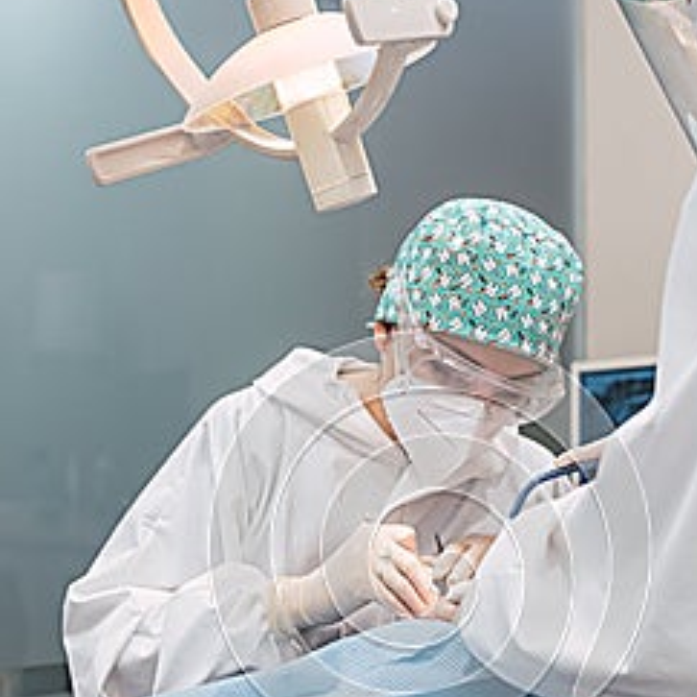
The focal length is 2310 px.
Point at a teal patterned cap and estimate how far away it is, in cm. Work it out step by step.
Location: (485, 277)
Endpoints: (396, 263), (580, 292)
Span in pixels = √((580 - 396)² + (292 - 263)²) = 186 px
Physical span ≈ 18.9 cm
Distance = focal length × physical span / span in pixels = 2310 × 18.9 / 186 = 234.7 cm
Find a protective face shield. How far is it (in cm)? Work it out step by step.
Location: (473, 378)
Endpoints: (393, 349), (554, 404)
Span in pixels = √((554 - 393)² + (404 - 349)²) = 170 px
Physical span ≈ 16.8 cm
Distance = focal length × physical span / span in pixels = 2310 × 16.8 / 170 = 228.3 cm
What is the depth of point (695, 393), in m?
1.985
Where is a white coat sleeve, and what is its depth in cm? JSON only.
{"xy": [171, 586], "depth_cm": 278.3}
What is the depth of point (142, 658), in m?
2.642
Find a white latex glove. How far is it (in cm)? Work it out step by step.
Location: (358, 580)
Endpoints: (272, 609), (419, 560)
Span in pixels = √((419 - 272)² + (609 - 560)²) = 155 px
Physical span ≈ 14.7 cm
Distance = focal length × physical span / span in pixels = 2310 × 14.7 / 155 = 219.1 cm
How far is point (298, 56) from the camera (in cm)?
233.5
